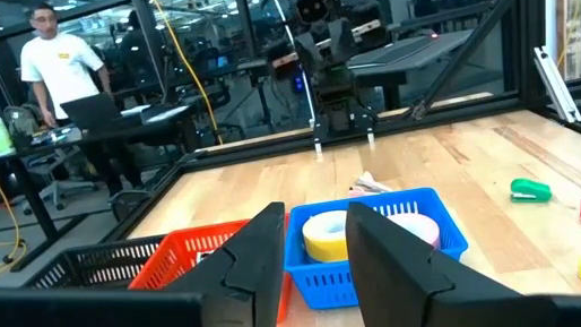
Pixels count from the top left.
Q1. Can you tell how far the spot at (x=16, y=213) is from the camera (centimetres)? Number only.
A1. 346.6

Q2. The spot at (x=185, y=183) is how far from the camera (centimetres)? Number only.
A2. 74.9

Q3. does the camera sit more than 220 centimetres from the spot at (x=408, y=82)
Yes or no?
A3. No.

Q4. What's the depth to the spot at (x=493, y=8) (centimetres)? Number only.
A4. 67.1

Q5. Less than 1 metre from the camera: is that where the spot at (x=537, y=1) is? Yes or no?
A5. Yes.

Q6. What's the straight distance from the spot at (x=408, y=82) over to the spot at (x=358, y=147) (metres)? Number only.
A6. 0.482

